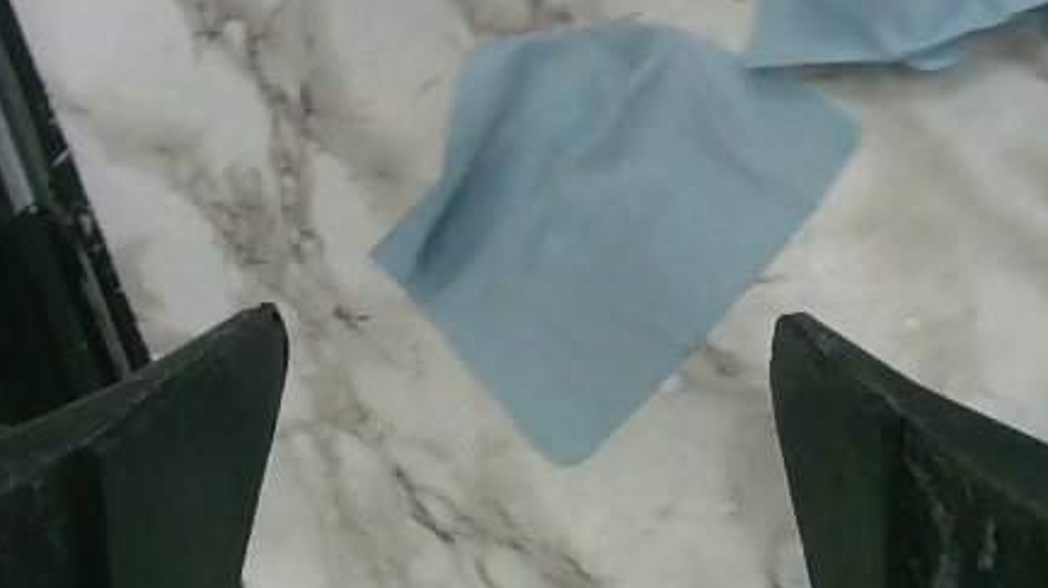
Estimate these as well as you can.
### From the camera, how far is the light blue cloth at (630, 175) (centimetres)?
30.3 cm or so.

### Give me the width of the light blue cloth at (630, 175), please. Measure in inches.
4.5 in or so.

